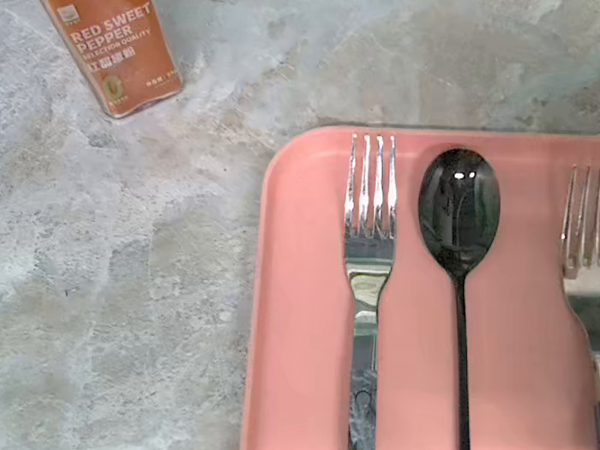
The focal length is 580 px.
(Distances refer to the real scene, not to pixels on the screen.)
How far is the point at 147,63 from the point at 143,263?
0.09 m

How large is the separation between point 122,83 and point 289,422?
0.17 meters

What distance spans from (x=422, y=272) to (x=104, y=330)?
145 mm

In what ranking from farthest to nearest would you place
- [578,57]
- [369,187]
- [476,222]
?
[578,57]
[369,187]
[476,222]

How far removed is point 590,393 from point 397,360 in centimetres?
8.7

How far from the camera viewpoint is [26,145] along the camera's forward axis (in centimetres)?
31.2

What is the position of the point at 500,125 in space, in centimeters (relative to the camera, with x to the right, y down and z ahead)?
(10.8, -4.9, 30.1)

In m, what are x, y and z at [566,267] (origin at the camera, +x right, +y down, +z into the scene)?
(0.128, 0.019, 0.259)

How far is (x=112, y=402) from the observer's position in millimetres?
253

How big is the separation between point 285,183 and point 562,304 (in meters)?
0.14

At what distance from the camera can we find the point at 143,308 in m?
0.27

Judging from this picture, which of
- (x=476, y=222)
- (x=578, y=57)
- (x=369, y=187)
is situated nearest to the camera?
(x=476, y=222)

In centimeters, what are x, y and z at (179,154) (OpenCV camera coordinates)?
(-5.7, -3.1, 30.3)

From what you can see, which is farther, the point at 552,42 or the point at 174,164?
the point at 552,42

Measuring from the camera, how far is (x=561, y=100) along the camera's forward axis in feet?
1.00

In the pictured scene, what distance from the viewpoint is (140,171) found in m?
0.30

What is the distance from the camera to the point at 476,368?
245mm

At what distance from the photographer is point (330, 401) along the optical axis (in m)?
0.24

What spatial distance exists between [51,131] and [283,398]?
0.17 meters

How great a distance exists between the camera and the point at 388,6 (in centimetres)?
34.1

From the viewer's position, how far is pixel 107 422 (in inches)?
9.81

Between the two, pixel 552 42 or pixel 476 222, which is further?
pixel 552 42
